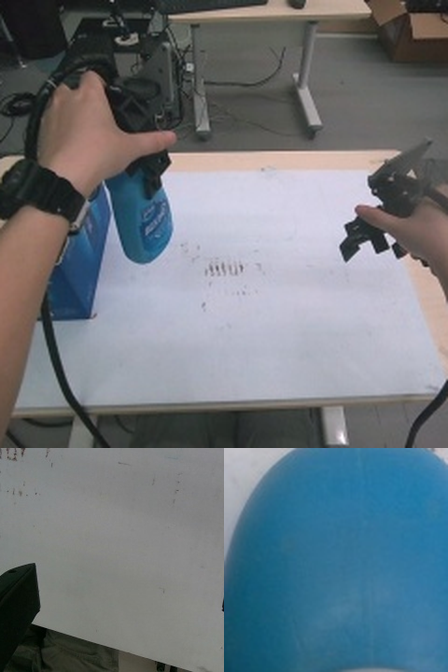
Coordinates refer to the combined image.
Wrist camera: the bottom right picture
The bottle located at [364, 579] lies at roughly 0.076 metres from the camera.
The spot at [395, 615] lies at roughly 0.073 metres from the camera.
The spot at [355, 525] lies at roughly 0.081 metres from the camera.
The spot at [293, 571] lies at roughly 0.078 metres from the camera.
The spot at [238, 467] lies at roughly 0.362 metres from the camera.
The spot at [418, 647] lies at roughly 0.072 metres from the camera.
